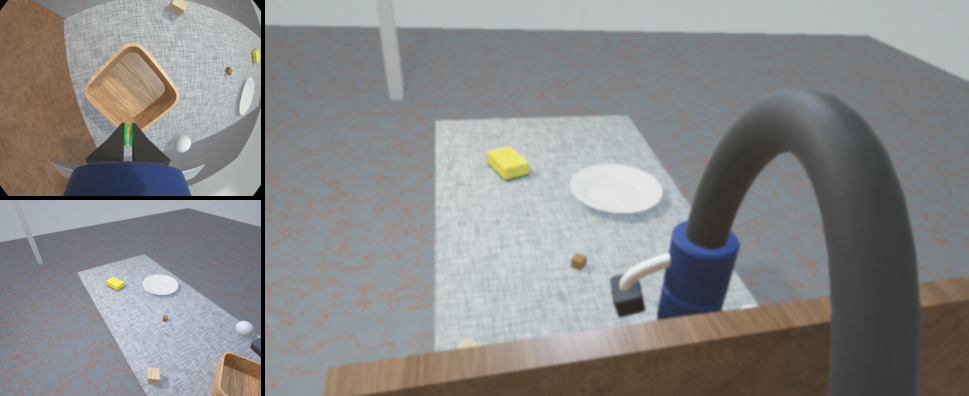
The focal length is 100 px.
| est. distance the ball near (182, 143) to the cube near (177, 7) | 16 inches |
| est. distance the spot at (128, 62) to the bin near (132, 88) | 3 inches |
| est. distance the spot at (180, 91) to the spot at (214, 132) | 13 inches |
